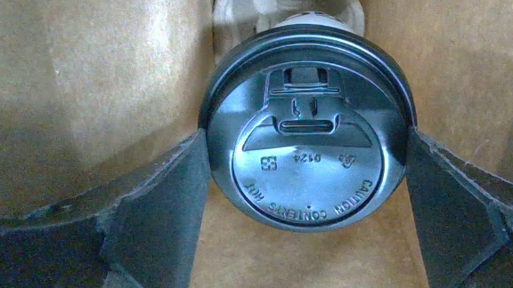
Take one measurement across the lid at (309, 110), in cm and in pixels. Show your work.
Physical size ≈ 7.6 cm
Opposite edges: (282, 228), (329, 27)
Size in the image = √((329 − 282)² + (228 − 27)²) = 206 px
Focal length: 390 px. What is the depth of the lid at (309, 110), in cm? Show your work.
Distance from the camera = focal length × physical size / size in the image = 390 × 7.6 / 206 = 14.4 cm
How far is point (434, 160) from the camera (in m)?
0.102
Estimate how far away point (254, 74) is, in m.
0.131
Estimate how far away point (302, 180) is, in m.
0.138
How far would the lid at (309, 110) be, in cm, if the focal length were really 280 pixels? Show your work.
Distance from the camera = focal length × physical size / size in the image = 280 × 7.6 / 206 = 10.3 cm
